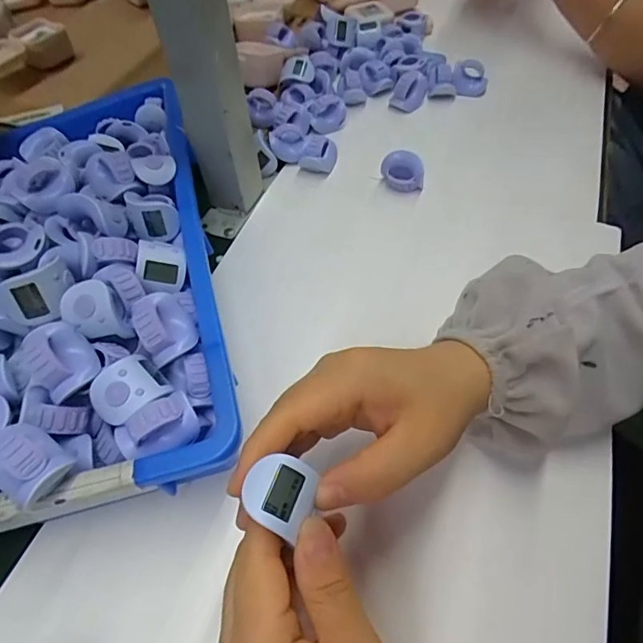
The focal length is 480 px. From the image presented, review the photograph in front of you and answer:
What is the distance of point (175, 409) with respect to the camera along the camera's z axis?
25.4 centimetres

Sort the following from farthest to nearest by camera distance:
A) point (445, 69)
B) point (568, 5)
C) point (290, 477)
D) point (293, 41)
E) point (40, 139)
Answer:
point (568, 5), point (293, 41), point (445, 69), point (40, 139), point (290, 477)

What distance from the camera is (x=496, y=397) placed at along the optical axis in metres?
0.250

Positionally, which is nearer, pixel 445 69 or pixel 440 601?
pixel 440 601

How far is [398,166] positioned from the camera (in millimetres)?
437

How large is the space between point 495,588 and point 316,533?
13.3 cm

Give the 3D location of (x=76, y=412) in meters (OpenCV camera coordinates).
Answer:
(-0.134, 0.050, 0.261)

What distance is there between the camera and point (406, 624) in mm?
259

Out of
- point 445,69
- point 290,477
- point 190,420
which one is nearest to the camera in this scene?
point 290,477

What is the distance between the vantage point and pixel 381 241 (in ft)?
2.239

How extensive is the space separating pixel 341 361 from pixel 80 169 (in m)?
0.279

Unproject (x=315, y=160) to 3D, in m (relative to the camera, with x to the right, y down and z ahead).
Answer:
(-0.006, -0.153, 0.453)

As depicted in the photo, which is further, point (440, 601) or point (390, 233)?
point (390, 233)

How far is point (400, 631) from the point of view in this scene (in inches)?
10.11

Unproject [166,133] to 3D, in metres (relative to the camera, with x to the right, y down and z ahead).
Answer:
(-0.130, -0.157, 0.400)

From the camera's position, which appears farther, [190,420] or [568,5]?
[568,5]

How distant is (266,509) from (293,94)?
45.3 centimetres

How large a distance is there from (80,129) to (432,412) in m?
0.420

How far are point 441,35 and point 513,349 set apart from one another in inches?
23.86

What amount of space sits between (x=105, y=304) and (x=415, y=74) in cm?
41.6

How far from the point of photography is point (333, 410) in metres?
0.214

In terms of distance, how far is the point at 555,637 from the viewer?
0.817ft

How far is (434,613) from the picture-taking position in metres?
0.262
